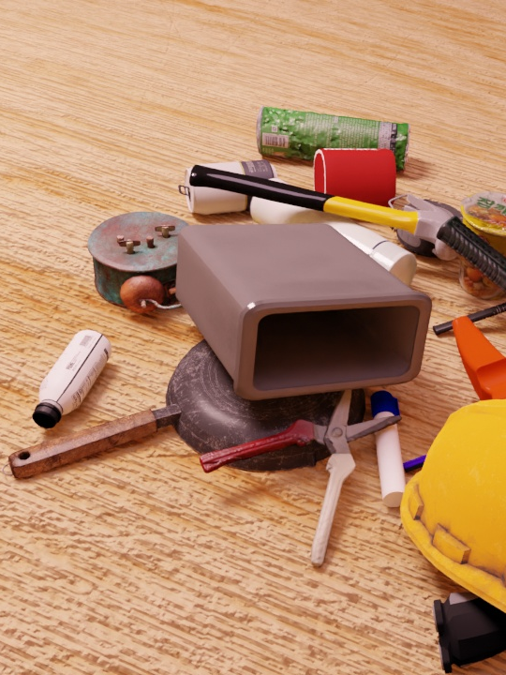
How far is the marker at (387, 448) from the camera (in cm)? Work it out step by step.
Edges: (382, 389), (395, 507)
True size across the view ~ 11.5 cm
Apparent size = sqrt((395 - 382)**2 + (507 - 389)**2) = 119 px
Focal length ~ 860 px
Depth = focal length * true size / apparent size = 860 * 11.5 / 119 = 83.1 cm
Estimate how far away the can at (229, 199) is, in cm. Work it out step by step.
Edges: (183, 184), (275, 177)
True size across the view ~ 12.2 cm
Apparent size = sqrt((275 - 183)**2 + (184 - 177)**2) = 92 px
Depth = focal length * true size / apparent size = 860 * 12.2 / 92 = 114.0 cm
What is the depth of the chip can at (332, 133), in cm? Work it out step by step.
Edges: (256, 130), (408, 148)
True size across the view ~ 22.5 cm
Apparent size = sqrt((408 - 256)**2 + (148 - 130)**2) = 153 px
Depth = focal length * true size / apparent size = 860 * 22.5 / 153 = 126.5 cm
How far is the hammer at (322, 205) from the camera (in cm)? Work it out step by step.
Edges: (188, 174), (456, 252)
True size across the view ~ 33.5 cm
Apparent size = sqrt((456 - 188)**2 + (252 - 174)**2) = 279 px
Depth = focal length * true size / apparent size = 860 * 33.5 / 279 = 103.3 cm
